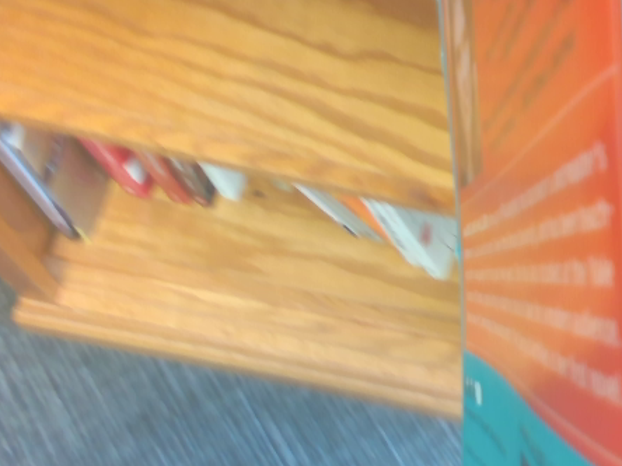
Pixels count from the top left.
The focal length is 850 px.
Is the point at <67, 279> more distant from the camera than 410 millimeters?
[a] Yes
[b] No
a

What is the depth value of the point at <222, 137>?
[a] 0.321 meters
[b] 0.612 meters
b

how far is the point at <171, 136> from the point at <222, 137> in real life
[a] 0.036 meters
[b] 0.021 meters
a

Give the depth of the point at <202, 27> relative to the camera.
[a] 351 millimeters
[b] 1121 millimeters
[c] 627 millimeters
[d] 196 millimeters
c

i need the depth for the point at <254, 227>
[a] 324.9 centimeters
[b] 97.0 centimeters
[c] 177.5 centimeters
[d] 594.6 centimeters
b

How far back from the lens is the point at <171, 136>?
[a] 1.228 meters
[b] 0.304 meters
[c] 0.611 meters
c

